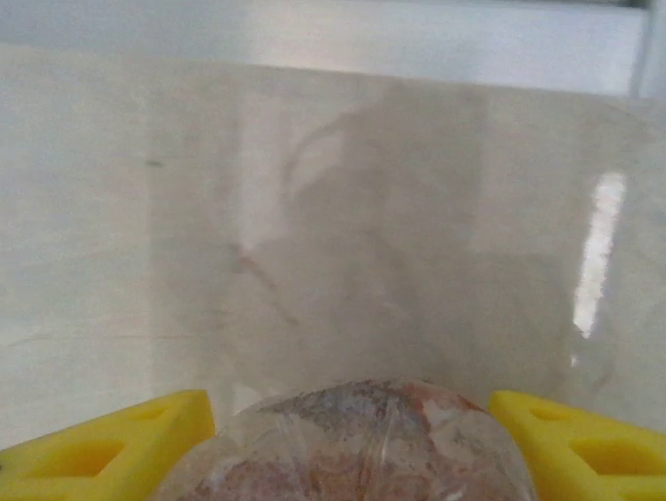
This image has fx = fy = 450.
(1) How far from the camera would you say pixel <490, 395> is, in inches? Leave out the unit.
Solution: 4
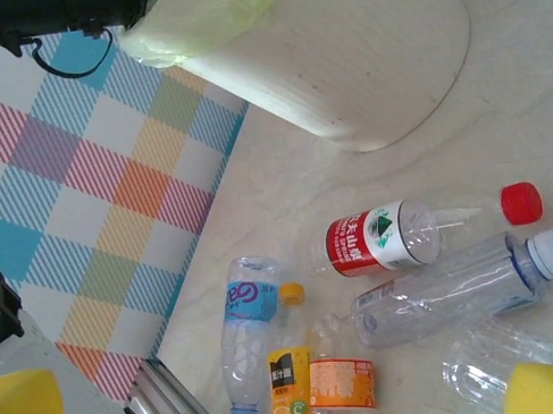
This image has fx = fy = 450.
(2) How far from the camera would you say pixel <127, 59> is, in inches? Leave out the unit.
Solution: 32
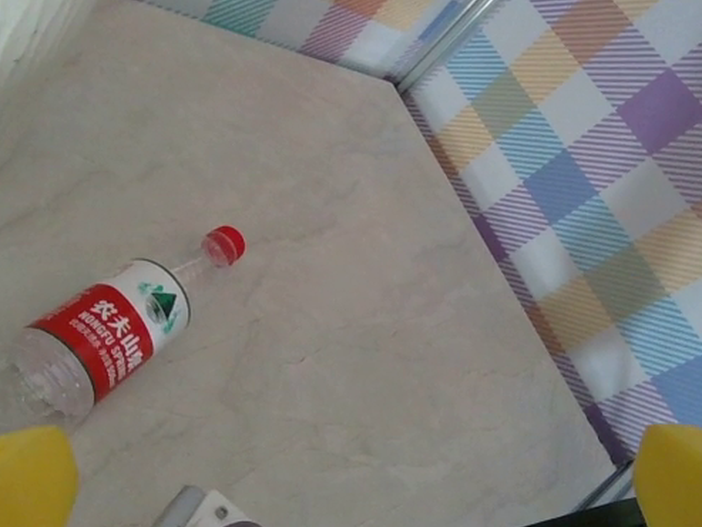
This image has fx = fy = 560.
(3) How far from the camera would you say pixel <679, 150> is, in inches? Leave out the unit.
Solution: 30
